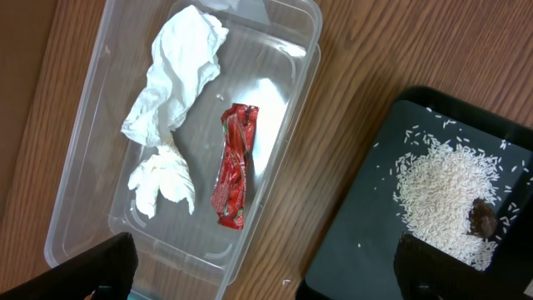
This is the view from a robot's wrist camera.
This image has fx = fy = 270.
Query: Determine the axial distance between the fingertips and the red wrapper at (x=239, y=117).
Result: Approximately 8.7 in.
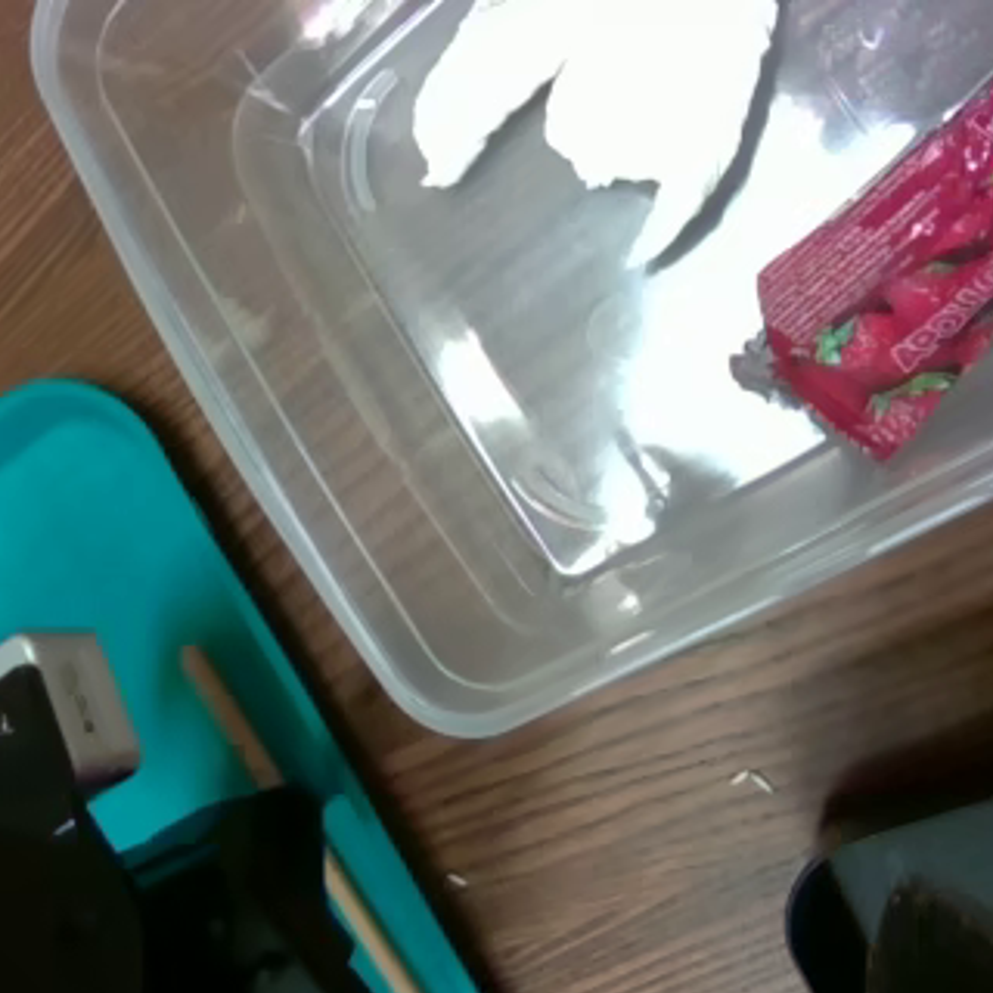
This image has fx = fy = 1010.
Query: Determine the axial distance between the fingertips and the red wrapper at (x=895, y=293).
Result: Approximately 5.9 in.
